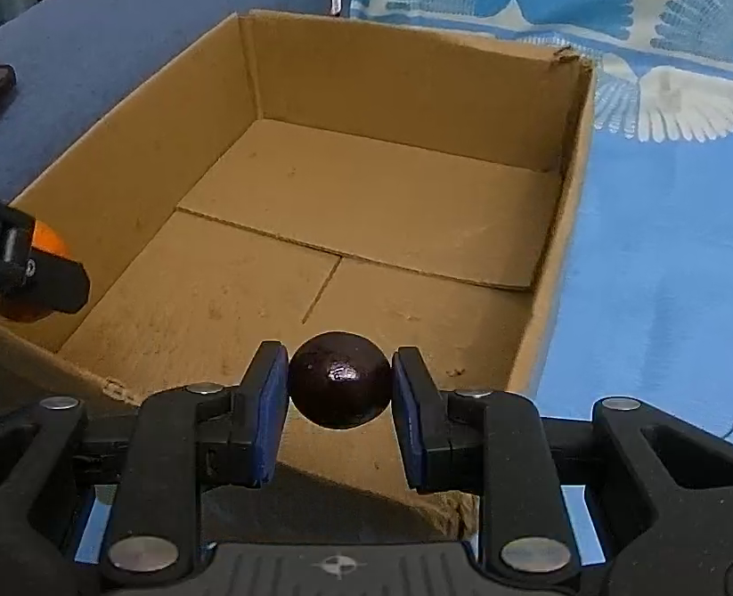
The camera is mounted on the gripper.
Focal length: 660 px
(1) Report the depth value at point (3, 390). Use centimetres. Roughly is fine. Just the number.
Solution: 31
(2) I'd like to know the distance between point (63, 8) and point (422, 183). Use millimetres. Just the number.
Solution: 327
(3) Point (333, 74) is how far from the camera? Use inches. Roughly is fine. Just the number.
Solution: 20
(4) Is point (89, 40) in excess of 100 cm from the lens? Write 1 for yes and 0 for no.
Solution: 0
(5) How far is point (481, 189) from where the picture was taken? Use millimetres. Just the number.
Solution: 483
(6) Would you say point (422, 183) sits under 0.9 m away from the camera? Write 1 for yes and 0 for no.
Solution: 1
